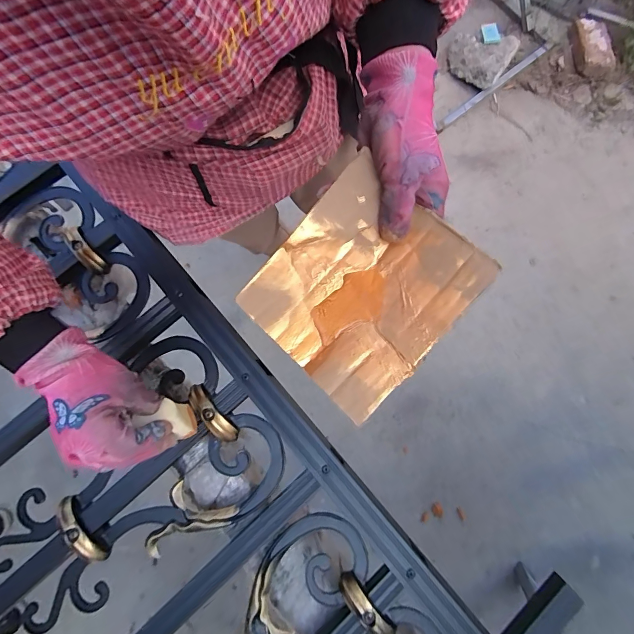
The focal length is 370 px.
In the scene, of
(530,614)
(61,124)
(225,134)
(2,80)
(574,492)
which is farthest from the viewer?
(574,492)

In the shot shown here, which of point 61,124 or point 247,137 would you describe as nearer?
point 61,124

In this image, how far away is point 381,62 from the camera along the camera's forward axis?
239 mm

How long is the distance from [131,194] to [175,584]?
3.670ft

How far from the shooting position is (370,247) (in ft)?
0.930

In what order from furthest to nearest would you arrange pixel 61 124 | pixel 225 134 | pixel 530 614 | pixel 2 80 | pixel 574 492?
pixel 574 492, pixel 530 614, pixel 225 134, pixel 61 124, pixel 2 80

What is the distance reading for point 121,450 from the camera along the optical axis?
1.125 ft

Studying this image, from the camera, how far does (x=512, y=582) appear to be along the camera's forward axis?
1.019 metres

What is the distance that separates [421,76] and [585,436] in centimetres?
121.2

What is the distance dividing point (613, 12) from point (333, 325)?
175.1 cm

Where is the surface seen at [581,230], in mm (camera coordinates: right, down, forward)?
(869, -287, 1089)

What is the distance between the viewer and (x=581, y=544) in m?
1.026

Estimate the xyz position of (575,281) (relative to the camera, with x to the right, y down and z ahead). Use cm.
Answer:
(84.4, -11.8, 109.6)

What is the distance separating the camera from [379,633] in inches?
15.62

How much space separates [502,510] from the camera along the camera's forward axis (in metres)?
1.049

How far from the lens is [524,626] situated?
1.291ft

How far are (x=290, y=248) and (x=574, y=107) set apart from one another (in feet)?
4.602

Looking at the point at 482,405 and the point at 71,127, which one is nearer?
the point at 71,127

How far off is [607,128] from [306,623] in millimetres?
1546

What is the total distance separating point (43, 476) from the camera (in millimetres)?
1201

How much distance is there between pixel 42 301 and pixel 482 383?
1.103 metres

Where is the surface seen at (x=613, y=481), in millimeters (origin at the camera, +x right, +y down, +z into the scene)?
(882, 482, 1040)
